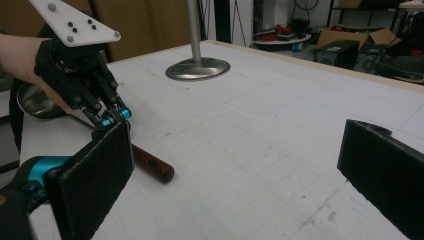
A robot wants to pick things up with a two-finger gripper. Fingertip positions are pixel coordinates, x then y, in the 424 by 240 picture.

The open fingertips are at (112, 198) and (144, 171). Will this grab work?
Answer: No

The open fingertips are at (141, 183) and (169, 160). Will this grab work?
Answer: Yes

